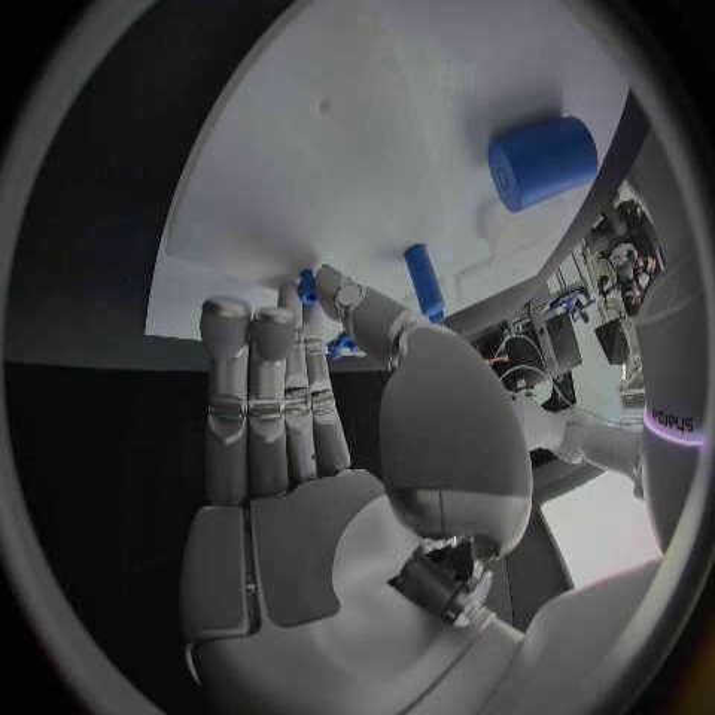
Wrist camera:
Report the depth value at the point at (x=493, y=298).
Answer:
32.7cm
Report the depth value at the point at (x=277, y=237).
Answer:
9.2cm
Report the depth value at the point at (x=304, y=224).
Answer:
9.1cm
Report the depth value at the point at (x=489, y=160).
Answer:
7.4cm
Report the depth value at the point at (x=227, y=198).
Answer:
6.2cm
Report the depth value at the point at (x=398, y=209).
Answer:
10.0cm
